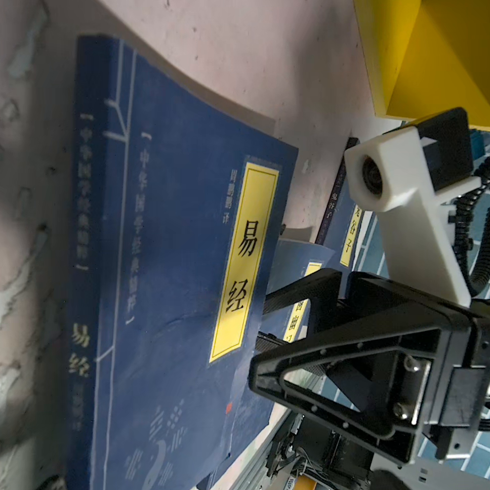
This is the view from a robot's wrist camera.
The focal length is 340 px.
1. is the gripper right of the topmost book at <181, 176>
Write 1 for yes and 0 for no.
1
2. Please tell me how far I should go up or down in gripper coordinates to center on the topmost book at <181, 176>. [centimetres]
up 6.9
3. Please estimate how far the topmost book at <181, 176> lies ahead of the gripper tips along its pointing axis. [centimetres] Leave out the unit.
3.9
